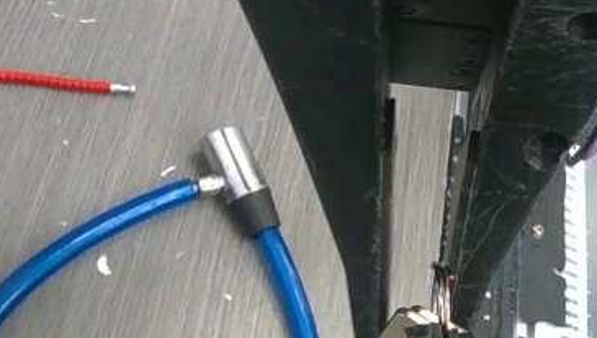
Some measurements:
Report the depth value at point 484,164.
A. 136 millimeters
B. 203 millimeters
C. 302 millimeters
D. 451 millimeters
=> A
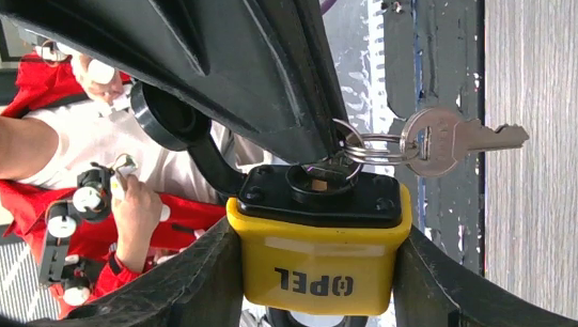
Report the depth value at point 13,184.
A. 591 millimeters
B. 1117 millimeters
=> B
